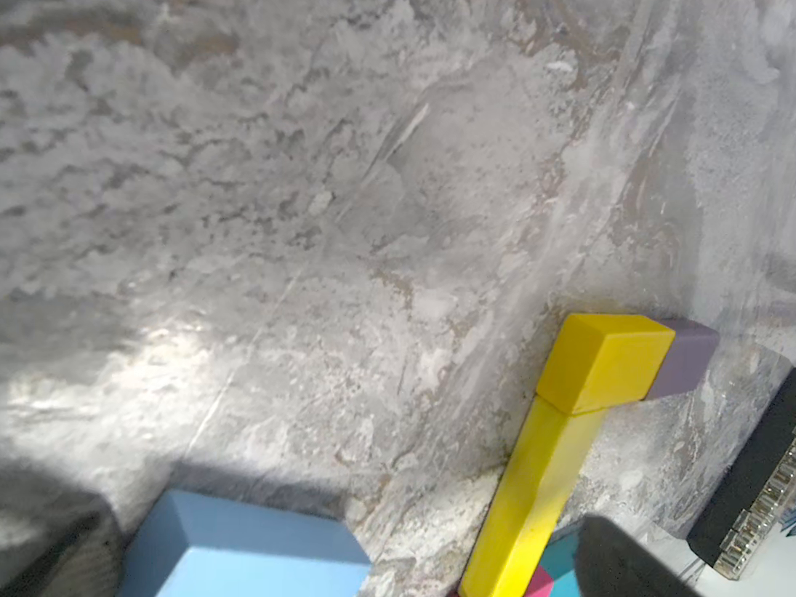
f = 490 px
Checking alignment with the separate purple block seen at <693, 347>: does the arm go left or right?
Right.
how far forward must the claw go to be level with the separate purple block seen at <693, 347>
11.3 centimeters.
Please report the left/right offset of the yellow block seen at <538, 481> from the gripper.
Right by 6.9 centimeters.
Forward distance along the tool axis, fingertips to the yellow block seen at <538, 481>?
6.1 centimeters.
